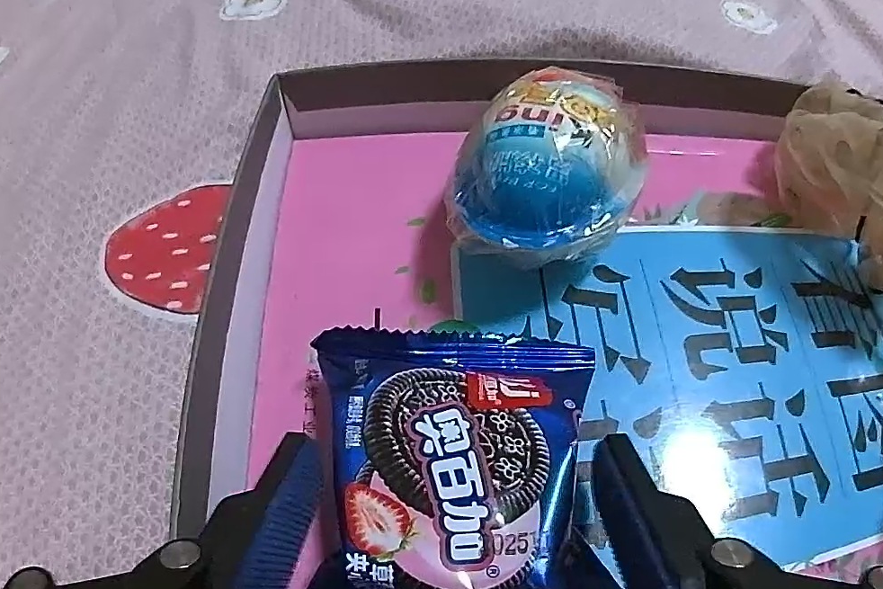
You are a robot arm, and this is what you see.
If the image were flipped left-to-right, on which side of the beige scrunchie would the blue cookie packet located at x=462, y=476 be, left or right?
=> right
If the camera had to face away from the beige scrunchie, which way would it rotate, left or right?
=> left
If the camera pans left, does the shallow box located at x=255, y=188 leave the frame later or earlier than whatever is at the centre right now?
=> later
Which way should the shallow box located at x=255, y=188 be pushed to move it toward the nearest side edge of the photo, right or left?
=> left
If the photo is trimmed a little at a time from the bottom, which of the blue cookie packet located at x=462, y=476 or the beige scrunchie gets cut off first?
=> the blue cookie packet
